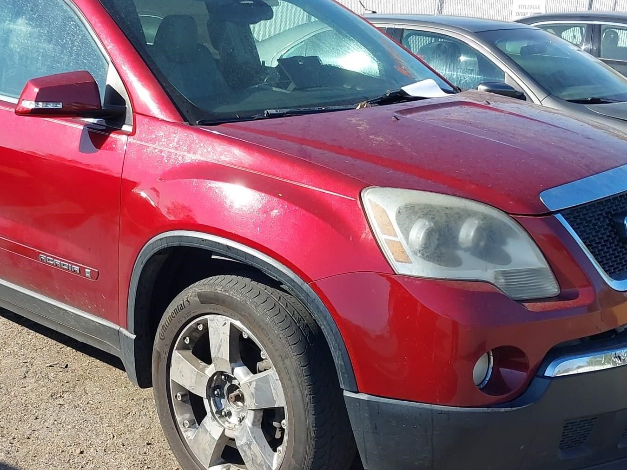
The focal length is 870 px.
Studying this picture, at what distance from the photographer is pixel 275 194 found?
276 cm

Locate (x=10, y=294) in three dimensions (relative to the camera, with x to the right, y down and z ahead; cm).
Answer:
(-132, 26, 374)

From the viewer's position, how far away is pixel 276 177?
278 cm

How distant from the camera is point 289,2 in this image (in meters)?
4.07

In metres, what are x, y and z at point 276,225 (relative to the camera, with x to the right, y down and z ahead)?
(-0.12, -0.03, 2.73)

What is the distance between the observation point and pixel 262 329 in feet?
9.13

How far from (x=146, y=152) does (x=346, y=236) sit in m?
0.89

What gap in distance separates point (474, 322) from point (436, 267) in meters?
0.19

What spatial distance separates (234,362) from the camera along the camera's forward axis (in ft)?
9.72

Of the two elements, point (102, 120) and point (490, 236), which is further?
point (102, 120)

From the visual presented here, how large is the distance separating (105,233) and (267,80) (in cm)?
91

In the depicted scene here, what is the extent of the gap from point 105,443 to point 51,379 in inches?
26.5

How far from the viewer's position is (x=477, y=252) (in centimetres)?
263

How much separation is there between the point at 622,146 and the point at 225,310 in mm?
1616

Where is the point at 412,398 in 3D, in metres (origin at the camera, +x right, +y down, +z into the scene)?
(0.28, 0.47, 2.60)

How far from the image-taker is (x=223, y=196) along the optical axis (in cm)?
286

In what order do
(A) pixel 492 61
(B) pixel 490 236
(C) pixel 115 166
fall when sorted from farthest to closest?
(A) pixel 492 61, (C) pixel 115 166, (B) pixel 490 236

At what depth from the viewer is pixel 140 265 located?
10.2 feet

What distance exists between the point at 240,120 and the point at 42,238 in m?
0.99

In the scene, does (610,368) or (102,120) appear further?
(102,120)

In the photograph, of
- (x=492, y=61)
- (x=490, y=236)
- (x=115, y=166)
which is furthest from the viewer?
(x=492, y=61)

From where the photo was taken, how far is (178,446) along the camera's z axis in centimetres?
321

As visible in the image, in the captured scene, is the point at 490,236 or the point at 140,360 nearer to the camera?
the point at 490,236
